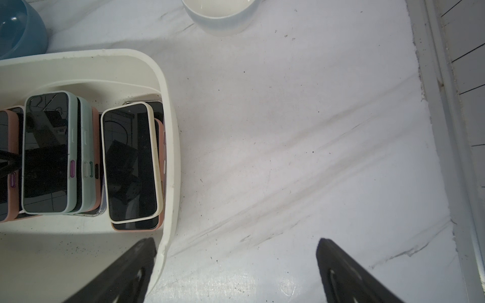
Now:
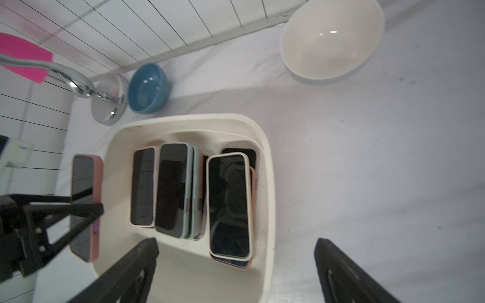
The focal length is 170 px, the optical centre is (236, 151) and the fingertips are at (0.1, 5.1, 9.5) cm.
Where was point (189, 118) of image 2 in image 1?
[66, 57]
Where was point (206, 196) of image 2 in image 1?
[103, 159]
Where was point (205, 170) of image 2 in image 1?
[100, 129]
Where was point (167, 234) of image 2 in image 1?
[45, 213]
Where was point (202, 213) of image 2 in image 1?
[101, 183]
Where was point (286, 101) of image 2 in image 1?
[195, 53]
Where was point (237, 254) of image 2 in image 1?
[143, 213]
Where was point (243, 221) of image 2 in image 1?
[148, 176]
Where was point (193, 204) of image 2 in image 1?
[82, 168]
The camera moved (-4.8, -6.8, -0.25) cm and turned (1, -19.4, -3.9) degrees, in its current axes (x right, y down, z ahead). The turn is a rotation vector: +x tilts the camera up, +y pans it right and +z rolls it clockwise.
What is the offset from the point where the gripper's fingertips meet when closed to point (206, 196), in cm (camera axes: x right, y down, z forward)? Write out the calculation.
Match in image 1: (103, 159)
Lens distortion: small
Without the rotation = (103, 159) rotated by (-1, 19.4, 3.9) degrees = (178, 155)
Shift in y = 155 − 196 = -41 px
Pixels from centre = 155 − 151 = 4 px
Depth = (focal length × move down − pixels from centre × move ahead) / shift = (170 × (-6.8) − 4 × (-0.25)) / (-41) = (-1156 − (-1)) / (-41) = -1155 / (-41) = 28.2 cm
Right of the camera ≈ -4.9 cm
Down from the camera ≈ 6.9 cm
From the fingertips = (right, down, depth) − fingertips = (-4.9, 6.9, 28.2) − (0.1, 5.1, 9.5) = (-5.0, 1.8, 18.7) cm
Is that point where the fingertips would close? no
